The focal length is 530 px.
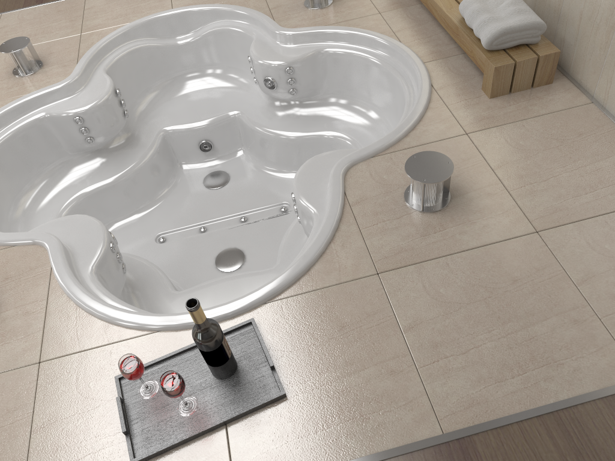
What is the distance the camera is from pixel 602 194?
5.47 feet

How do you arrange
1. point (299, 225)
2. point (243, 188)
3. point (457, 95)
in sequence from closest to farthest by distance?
1. point (457, 95)
2. point (299, 225)
3. point (243, 188)

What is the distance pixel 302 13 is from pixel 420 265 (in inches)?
66.3

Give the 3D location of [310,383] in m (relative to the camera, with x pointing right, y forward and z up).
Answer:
(0.01, 1.37, -0.39)

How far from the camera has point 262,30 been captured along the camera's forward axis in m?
2.71

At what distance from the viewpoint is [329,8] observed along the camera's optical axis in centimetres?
269

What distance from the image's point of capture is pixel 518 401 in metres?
1.27

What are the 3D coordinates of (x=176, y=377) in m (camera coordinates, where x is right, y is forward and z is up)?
(-0.31, 1.26, -0.35)

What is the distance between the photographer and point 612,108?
190 cm

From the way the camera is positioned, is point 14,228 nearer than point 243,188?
Yes

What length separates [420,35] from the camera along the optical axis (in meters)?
2.42

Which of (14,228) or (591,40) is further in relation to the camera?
(14,228)

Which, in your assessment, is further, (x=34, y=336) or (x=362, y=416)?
(x=34, y=336)

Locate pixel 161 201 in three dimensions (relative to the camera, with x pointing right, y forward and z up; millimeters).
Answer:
(-778, 2834, 155)

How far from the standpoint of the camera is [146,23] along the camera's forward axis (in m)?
2.82

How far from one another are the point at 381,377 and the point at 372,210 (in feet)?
1.91

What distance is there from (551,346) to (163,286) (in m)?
1.44

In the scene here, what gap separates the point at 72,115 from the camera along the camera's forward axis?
96.5 inches

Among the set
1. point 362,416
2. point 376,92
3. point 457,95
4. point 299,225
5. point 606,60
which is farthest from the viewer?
point 376,92

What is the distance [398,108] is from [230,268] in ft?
3.48

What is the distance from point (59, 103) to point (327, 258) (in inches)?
64.8

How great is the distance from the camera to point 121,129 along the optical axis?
265cm

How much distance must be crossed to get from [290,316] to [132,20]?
2139 millimetres
